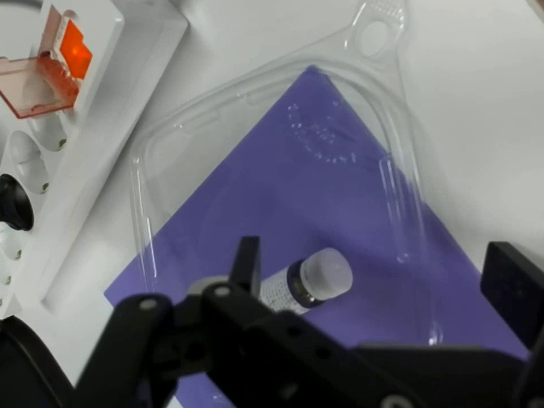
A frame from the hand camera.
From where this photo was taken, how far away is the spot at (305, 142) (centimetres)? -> 19.6
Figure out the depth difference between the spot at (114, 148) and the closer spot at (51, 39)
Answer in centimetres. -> 4.3
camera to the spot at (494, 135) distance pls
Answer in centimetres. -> 15.0
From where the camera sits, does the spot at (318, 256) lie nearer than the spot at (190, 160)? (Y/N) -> Y
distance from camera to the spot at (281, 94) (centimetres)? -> 19.5
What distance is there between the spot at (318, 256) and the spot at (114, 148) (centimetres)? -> 14.8
